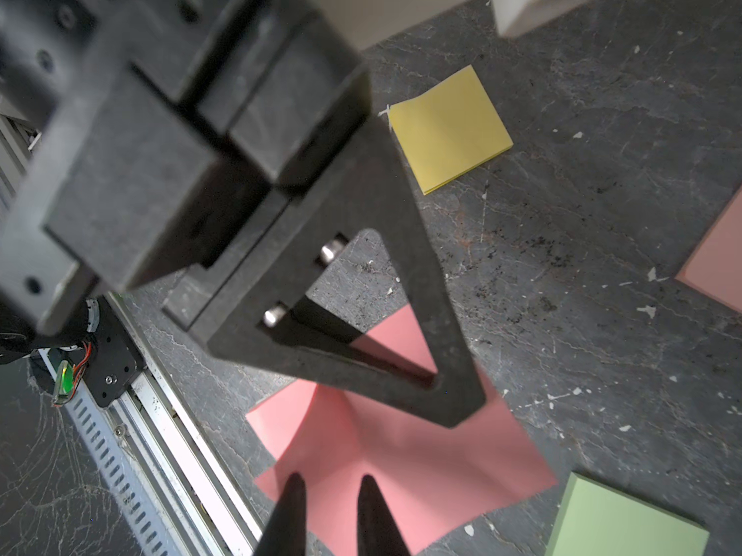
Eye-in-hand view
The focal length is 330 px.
When the thin green page at x=622, y=549 is pulled away from the thin yellow page at x=447, y=125, which side of the thin green page at x=622, y=549 goes first, left or right?
=> Right
If a cord tied at the lens exactly reached the thin yellow page at x=447, y=125, would it be too short for the pink page at x=450, y=475?
=> No
From the camera's view, which side of the thin green page at x=622, y=549 should you push, right or left, to slide it away from the thin yellow page at x=447, y=125?
=> Left
